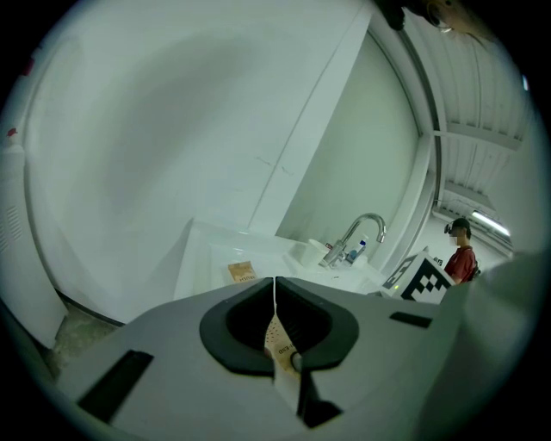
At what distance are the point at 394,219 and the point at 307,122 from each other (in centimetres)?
160.0

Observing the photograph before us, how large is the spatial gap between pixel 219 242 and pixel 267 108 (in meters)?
0.35

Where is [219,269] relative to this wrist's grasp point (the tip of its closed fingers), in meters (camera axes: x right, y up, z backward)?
(-0.121, -0.051, -0.136)

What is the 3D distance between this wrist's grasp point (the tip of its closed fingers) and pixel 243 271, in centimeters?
14.9

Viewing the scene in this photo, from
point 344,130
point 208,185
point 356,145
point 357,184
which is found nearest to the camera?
point 208,185

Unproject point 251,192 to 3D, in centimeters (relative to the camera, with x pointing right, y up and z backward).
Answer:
(-6.1, 6.9, -33.4)

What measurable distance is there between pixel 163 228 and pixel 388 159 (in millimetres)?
1380

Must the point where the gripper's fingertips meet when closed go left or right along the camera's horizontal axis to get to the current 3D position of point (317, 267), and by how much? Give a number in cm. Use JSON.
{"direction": "right", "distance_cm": 14.0}

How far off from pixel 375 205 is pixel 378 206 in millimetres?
60

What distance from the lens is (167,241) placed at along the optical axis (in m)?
0.28

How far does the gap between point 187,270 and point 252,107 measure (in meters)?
0.37

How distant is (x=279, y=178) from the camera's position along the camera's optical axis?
0.35m

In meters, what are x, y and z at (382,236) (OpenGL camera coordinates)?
(0.323, -0.053, -0.323)

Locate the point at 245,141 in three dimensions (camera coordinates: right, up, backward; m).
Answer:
(-0.070, 0.185, -0.280)

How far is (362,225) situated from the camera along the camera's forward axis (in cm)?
90.0

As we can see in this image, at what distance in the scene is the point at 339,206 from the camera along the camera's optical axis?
699mm

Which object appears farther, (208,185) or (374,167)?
(374,167)

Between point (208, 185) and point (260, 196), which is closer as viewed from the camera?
point (208, 185)

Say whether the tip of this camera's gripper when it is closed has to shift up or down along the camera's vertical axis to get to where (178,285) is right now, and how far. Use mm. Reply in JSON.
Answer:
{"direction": "down", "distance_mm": 41}

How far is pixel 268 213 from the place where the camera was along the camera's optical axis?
37.4 centimetres

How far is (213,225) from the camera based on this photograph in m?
0.30

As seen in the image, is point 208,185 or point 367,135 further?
point 367,135

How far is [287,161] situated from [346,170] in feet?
1.52

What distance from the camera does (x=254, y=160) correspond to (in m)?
0.30

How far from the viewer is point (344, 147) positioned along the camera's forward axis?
567 mm

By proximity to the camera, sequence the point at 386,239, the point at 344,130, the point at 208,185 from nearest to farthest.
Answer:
the point at 208,185 < the point at 344,130 < the point at 386,239

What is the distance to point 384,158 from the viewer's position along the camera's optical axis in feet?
2.45
